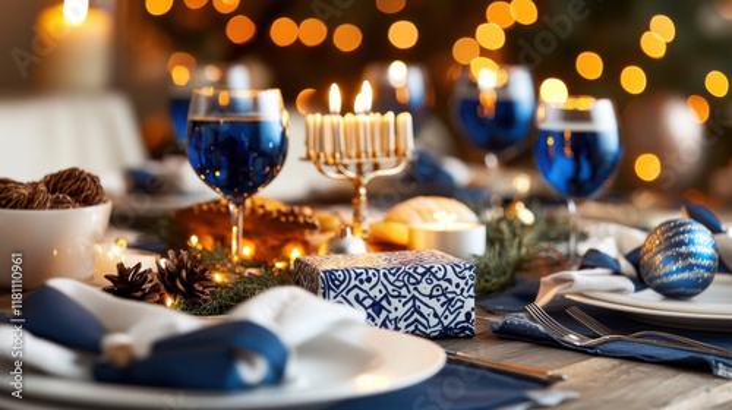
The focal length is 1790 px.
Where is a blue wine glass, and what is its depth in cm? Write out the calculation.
Position in the image: (237, 144)
Edge pixels: (236, 88), (237, 256)
Size in the image = √((237 - 236)² + (256 - 88)²) = 168 px
Physical size ≈ 14.7 cm
Distance from the camera = focal length × physical size / size in the image = 1790 × 14.7 / 168 = 156.6 cm
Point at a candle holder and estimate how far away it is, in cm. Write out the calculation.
Position in the image: (359, 147)
Edge pixels: (334, 84), (366, 236)
Size in the image = √((366 - 334)² + (236 - 84)²) = 155 px
Physical size ≈ 14.9 cm
Distance from the camera = focal length × physical size / size in the image = 1790 × 14.9 / 155 = 172.1 cm
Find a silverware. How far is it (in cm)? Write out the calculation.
Position in the image: (510, 368)
Edge pixels: (445, 352), (564, 379)
Size in the image = √((564 - 445)² + (379 - 352)²) = 122 px
Physical size ≈ 8.7 cm
Distance from the camera = focal length × physical size / size in the image = 1790 × 8.7 / 122 = 127.6 cm
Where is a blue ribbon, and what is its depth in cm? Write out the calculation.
Position in the image: (167, 353)
Edge pixels: (24, 318), (284, 368)
Size in the image = √((284 - 24)² + (368 - 318)²) = 265 px
Physical size ≈ 17.0 cm
Distance from the camera = focal length × physical size / size in the image = 1790 × 17.0 / 265 = 114.8 cm
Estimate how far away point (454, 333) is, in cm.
142.5
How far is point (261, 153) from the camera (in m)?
1.571
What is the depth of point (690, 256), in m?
1.490
